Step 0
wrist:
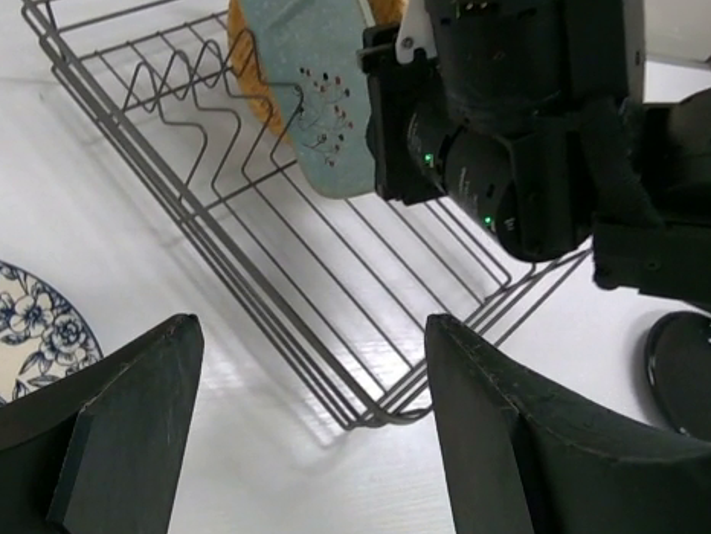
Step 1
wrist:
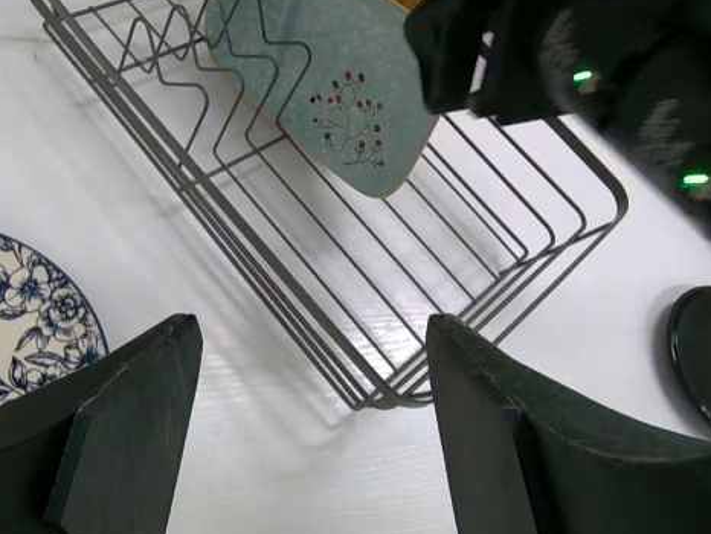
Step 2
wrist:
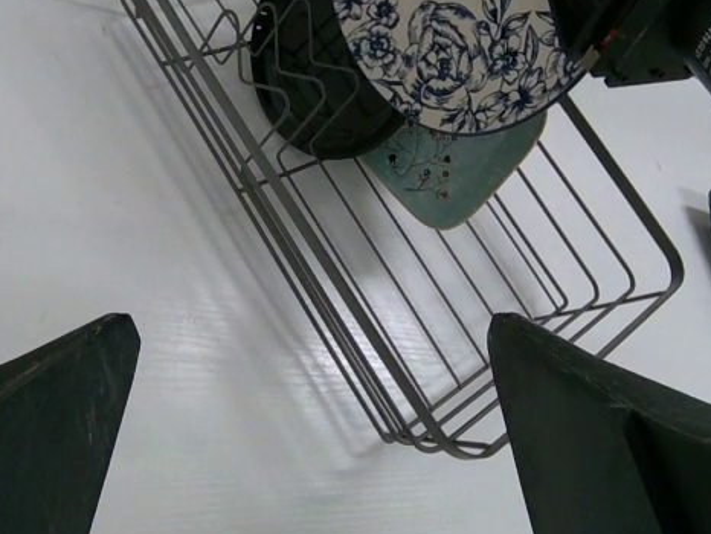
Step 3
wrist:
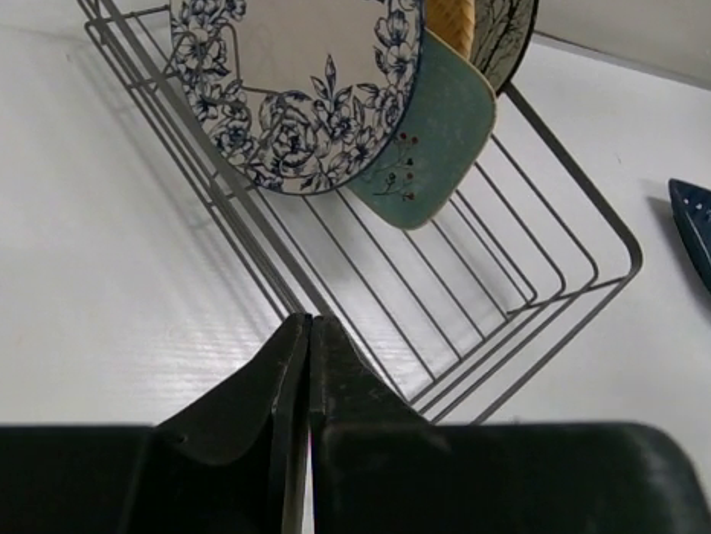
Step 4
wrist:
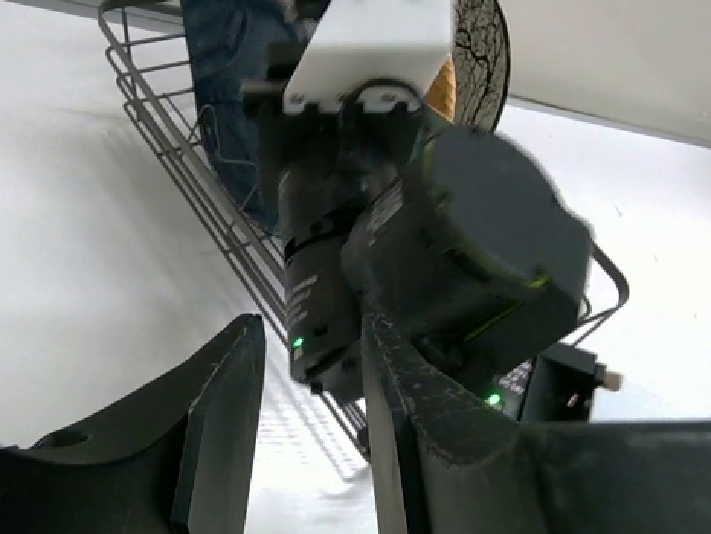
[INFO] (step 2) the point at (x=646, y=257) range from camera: 58 centimetres
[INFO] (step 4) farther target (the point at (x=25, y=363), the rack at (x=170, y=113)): the rack at (x=170, y=113)
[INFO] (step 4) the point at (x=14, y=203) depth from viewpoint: 44 centimetres
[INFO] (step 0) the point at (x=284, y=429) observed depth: 40 centimetres
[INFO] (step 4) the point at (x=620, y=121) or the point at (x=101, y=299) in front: the point at (x=101, y=299)
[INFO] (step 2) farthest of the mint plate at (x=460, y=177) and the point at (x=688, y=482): the mint plate at (x=460, y=177)
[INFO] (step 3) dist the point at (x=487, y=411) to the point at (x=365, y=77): 26 centimetres
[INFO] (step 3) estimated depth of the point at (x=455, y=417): 44 centimetres
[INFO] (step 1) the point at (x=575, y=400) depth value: 9 centimetres
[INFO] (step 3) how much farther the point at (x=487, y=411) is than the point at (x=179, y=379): 8 centimetres
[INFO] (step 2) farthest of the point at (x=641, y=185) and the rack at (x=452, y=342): the point at (x=641, y=185)
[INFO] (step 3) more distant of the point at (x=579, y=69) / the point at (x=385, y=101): the point at (x=579, y=69)
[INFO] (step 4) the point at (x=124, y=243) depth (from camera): 46 centimetres
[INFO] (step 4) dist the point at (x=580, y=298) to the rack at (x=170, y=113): 46 centimetres
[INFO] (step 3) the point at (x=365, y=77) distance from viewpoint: 36 centimetres
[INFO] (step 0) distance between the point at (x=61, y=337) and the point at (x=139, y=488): 30 centimetres
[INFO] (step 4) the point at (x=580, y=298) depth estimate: 18 centimetres
